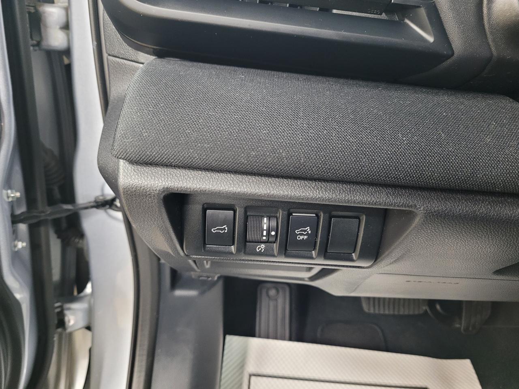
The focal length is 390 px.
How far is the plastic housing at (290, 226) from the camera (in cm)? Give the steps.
Edge pixels: (182, 224), (381, 239)
Real size ≈ 16.8 cm
Apparent size = √((381 - 182)² + (239 - 224)²) = 200 px
Depth = focal length · real size / apparent size = 390 · 16.8 / 200 = 32.8 cm
